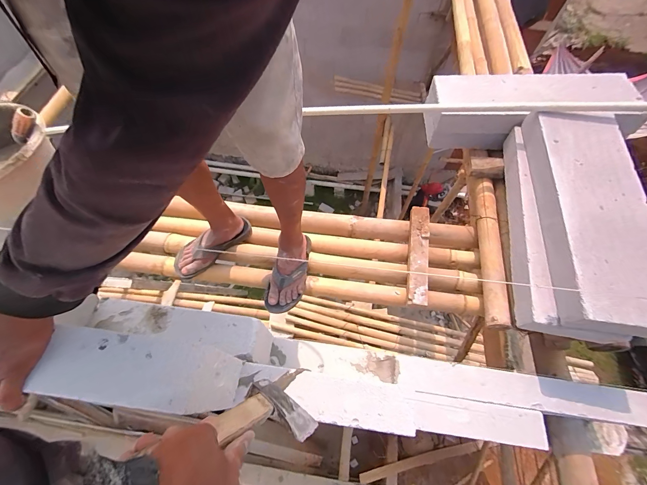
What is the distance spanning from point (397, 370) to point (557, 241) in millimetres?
471

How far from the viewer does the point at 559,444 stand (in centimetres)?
74.8

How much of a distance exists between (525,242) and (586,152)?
0.26 meters

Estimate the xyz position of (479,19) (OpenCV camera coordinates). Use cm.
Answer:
(75.6, -107.9, 141.4)

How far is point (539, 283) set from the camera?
2.237ft

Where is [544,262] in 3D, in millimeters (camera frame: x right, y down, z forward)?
(519, 46, 684)

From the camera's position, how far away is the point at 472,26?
4.559 ft

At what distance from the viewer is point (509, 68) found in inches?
48.07

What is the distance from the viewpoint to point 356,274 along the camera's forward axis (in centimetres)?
90.5

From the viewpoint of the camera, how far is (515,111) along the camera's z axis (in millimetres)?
863

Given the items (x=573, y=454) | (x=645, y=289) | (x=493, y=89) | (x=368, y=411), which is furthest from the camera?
(x=493, y=89)

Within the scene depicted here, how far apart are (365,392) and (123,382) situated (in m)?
0.35

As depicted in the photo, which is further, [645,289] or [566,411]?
[566,411]

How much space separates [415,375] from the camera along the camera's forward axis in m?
0.68

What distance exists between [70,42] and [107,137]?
0.34 m

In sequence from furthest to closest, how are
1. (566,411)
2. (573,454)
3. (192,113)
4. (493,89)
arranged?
(493,89) → (573,454) → (566,411) → (192,113)

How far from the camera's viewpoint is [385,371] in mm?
692

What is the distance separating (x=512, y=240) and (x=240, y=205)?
807mm

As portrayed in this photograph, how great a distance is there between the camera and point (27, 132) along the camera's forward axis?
26.69 inches

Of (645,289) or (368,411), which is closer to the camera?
(368,411)

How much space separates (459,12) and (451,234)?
3.985ft

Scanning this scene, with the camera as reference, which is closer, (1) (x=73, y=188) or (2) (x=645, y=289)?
(1) (x=73, y=188)

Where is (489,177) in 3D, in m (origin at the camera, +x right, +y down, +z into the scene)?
(0.531, -0.206, 0.931)
